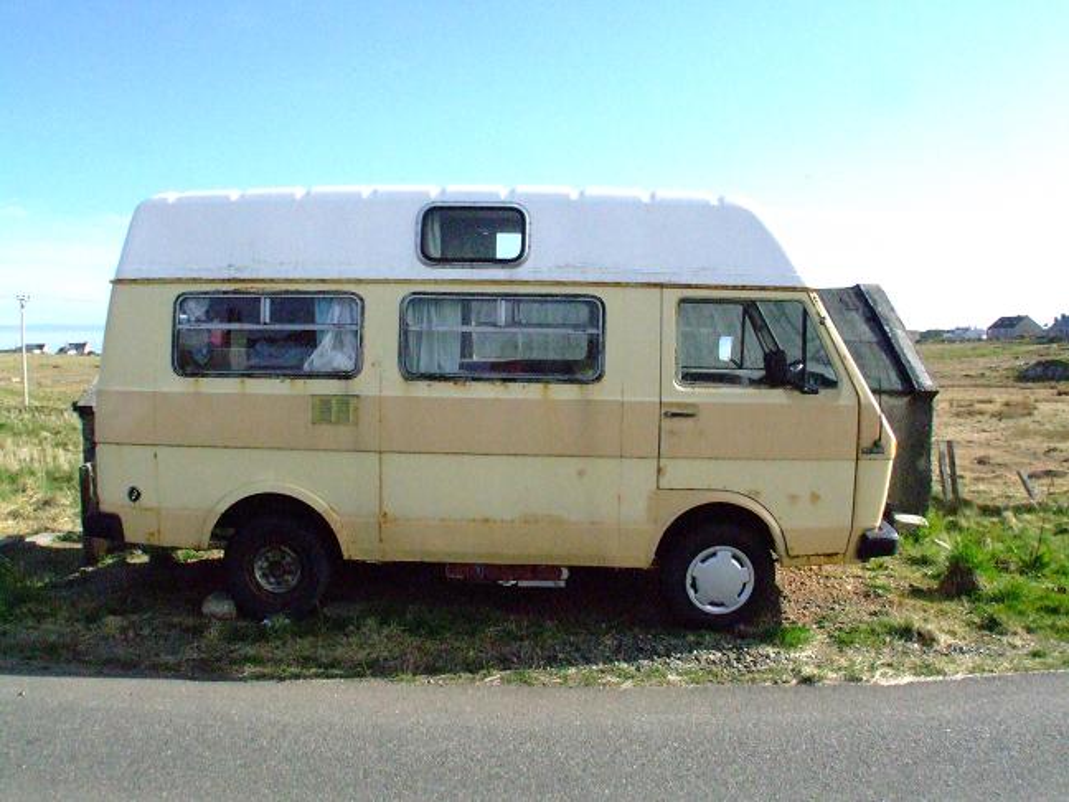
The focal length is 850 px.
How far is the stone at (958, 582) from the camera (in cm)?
693.8
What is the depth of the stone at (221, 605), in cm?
624.6
